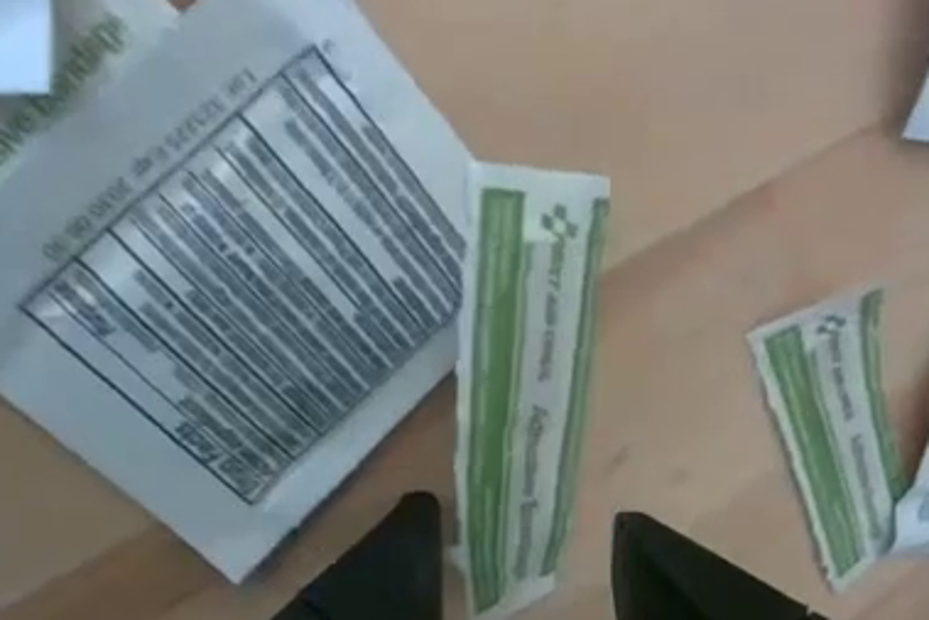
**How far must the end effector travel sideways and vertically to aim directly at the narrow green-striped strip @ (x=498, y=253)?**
0.2 inches left; 1.5 inches up.

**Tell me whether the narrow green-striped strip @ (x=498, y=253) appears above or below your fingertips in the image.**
Above.

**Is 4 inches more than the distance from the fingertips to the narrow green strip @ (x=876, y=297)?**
Yes.

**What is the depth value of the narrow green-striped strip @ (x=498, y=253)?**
About 3.9 inches.

